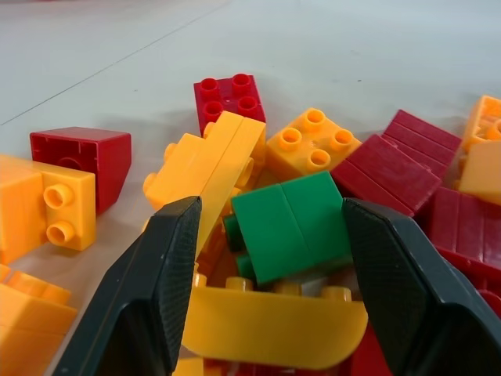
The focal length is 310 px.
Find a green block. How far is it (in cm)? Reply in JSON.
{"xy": [314, 196], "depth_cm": 10.6}
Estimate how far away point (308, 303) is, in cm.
9.1
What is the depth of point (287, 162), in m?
0.123
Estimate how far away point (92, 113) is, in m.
0.179
